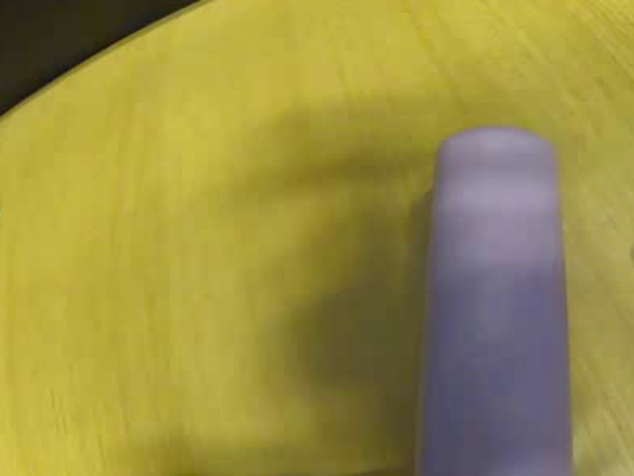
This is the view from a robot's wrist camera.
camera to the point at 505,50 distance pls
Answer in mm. 221
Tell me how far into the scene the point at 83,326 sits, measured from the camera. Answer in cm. 23
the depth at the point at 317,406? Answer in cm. 17
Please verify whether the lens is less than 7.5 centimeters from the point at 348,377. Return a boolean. False
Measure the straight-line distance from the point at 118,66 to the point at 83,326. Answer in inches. 8
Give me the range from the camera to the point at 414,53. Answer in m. 0.24
